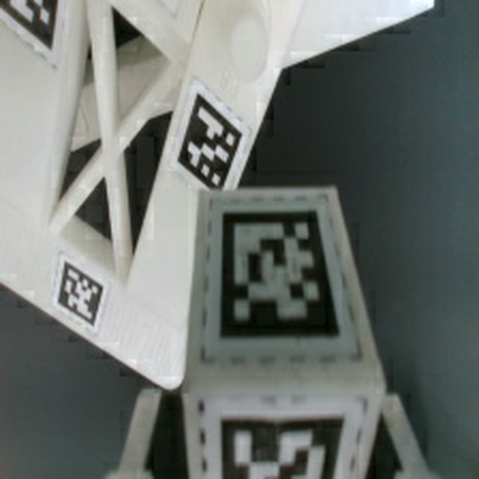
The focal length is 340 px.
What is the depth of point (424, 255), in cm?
27.9
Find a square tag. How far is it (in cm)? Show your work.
Position in the image: (210, 146)
Endpoints: (181, 130), (243, 144)
Span in pixels = √((243 - 181)² + (144 - 130)²) = 64 px
Real span ≈ 2.6 cm
Distance from the camera = focal length · real span / span in pixels = 340 · 2.6 / 64 = 13.8 cm
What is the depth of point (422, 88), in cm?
23.0
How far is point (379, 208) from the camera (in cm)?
26.3
